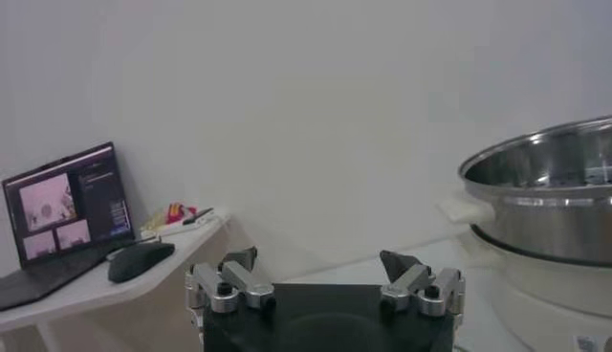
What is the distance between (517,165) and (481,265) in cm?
19.3

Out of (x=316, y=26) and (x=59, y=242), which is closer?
(x=316, y=26)

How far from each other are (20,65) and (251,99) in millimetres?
599

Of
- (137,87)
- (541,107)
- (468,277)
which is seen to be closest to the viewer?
(468,277)

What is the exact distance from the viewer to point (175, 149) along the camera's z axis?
0.764 m

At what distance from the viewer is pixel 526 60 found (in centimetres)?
62.2

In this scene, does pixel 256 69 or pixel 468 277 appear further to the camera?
pixel 256 69

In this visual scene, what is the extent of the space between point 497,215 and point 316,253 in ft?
1.574

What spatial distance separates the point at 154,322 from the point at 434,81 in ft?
3.075

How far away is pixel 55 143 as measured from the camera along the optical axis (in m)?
0.804

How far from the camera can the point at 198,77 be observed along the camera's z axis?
0.725 meters

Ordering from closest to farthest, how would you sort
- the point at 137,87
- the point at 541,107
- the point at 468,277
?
the point at 468,277 < the point at 541,107 < the point at 137,87

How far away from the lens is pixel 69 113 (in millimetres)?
783

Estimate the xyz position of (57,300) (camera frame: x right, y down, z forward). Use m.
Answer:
(-0.407, 0.201, 0.507)

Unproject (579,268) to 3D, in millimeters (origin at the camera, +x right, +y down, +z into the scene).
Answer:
(250, 83, 286)

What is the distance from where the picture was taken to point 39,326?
0.828m

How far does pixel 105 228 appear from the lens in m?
0.775

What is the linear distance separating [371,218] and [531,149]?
350mm

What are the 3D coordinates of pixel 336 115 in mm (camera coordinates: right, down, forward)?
(63, -138, 700)

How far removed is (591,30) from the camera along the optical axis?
1.906ft

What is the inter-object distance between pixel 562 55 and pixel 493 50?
0.121 m

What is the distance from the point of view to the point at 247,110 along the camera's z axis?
72.3 cm
